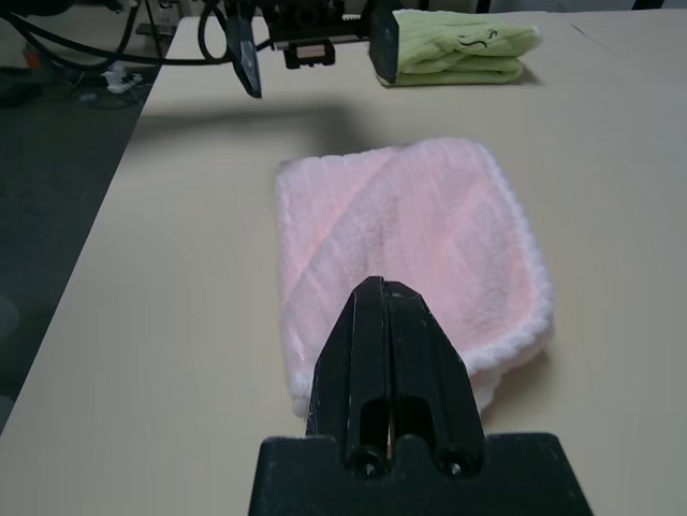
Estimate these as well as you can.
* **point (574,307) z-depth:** 24.2cm
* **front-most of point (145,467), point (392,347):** point (392,347)
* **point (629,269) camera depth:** 26.7cm
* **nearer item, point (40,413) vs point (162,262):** point (40,413)
